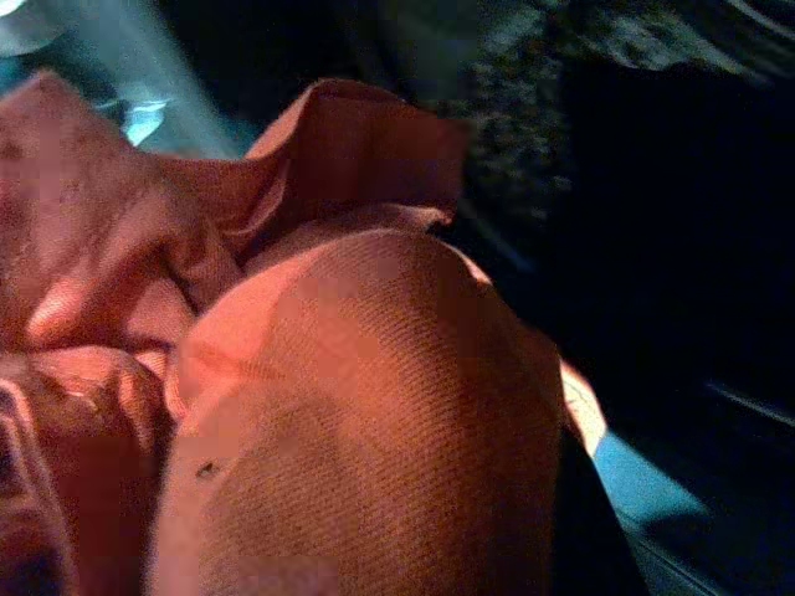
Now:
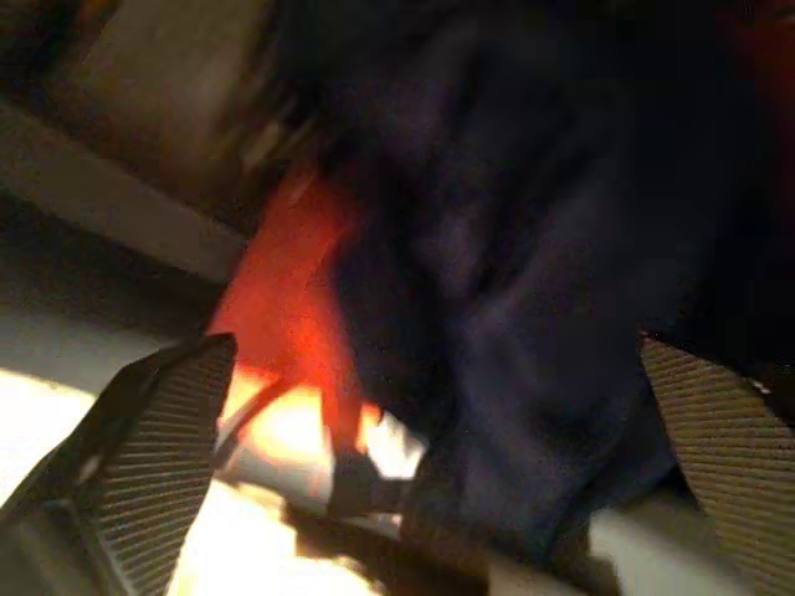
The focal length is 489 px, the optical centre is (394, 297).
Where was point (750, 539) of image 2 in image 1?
on the gripper
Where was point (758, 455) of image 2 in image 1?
on the gripper
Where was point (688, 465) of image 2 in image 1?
on the gripper
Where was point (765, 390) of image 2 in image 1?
on the gripper
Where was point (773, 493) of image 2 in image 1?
on the gripper
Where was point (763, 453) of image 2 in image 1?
on the gripper
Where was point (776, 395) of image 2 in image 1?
on the gripper
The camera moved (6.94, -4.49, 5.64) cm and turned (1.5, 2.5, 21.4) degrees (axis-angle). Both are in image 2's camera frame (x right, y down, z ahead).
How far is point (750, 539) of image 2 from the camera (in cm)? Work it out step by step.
Match in image 1: it moves with the camera, so can't triangulate
Depth ≈ 7.7 cm
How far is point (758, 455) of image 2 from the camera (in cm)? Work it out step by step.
Match in image 1: it moves with the camera, so can't triangulate
Depth ≈ 7.3 cm
